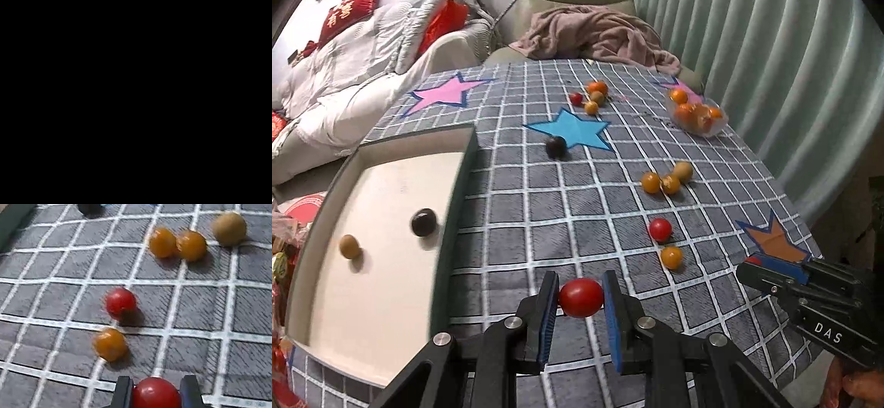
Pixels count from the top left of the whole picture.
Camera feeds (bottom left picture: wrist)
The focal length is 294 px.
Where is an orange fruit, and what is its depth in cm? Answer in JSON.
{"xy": [110, 344], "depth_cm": 17.9}
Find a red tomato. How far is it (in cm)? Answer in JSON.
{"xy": [121, 303], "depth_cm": 19.3}
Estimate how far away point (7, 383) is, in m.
0.193
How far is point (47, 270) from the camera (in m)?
0.258
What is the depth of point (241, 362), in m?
0.166
